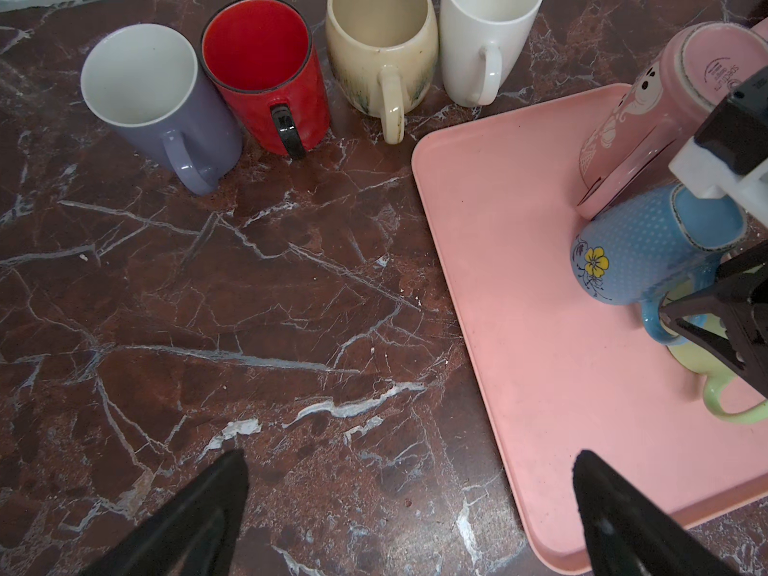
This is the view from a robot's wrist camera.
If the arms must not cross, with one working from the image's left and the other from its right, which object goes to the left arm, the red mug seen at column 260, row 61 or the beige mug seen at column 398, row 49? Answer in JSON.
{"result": "the red mug"}
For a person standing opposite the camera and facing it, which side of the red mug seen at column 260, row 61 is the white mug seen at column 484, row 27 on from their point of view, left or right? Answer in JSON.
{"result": "left"}
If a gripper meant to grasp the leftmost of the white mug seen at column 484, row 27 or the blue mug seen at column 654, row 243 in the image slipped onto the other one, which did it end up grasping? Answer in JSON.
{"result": "the blue mug"}
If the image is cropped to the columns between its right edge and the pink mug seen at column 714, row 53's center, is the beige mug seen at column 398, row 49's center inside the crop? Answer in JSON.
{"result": "no"}
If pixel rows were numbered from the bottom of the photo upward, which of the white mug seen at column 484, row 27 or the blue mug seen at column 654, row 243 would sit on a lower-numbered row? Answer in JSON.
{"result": "the blue mug"}
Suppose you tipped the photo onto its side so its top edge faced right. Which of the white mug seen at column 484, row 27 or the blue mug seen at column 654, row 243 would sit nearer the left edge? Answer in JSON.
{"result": "the blue mug"}
